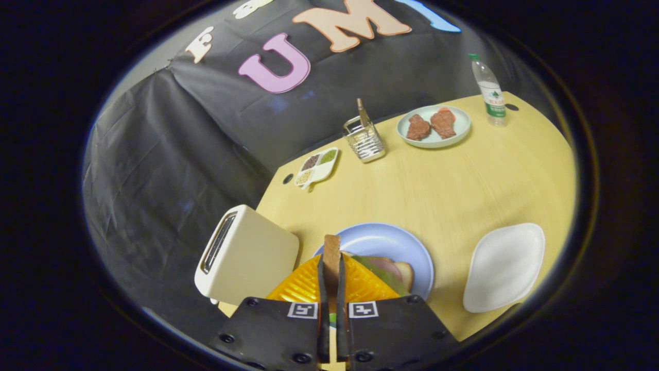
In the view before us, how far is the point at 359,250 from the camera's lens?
0.273 metres

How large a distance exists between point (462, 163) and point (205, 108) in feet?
4.006

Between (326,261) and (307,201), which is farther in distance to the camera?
(307,201)

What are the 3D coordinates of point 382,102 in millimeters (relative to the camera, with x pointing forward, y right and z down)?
(564, 193, -409)

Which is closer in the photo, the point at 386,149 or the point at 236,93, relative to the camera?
the point at 386,149

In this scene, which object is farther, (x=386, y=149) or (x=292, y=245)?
(x=386, y=149)

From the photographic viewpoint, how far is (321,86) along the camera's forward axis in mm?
558

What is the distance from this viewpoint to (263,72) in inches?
20.24

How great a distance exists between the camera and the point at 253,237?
26.8 centimetres

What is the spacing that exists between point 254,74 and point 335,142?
55.5 cm

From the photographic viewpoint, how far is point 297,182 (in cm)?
55.4

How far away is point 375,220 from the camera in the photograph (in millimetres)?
313

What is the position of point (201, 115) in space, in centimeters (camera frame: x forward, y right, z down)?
(66.8, -78.9, -52.3)

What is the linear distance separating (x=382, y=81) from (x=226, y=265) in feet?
2.503

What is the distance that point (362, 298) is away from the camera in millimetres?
80

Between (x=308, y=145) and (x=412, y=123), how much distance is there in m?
0.531

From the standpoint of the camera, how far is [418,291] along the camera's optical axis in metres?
0.162

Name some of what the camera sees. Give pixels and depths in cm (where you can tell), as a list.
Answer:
- pink slice (387,266): 19.8 cm
- blue plate (391,242): 24.4 cm
- water bottle (489,90)
- cream toaster (247,255): 24.6 cm
- yellow table (453,185): 25.2 cm
- wire holder (364,139)
